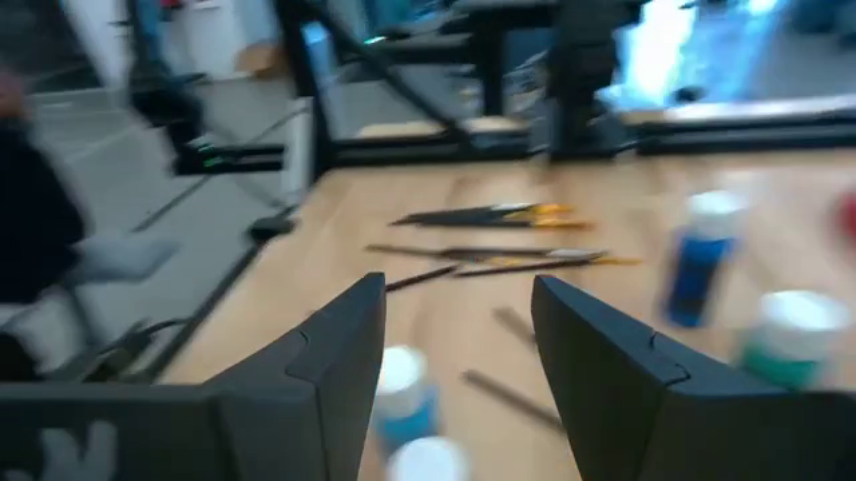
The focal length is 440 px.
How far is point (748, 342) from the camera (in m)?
0.214
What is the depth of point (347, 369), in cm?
7.1
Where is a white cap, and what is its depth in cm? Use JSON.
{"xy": [430, 460], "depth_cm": 16.0}
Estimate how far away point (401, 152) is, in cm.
62.4
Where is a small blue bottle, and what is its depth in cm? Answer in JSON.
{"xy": [709, 238], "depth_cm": 28.0}
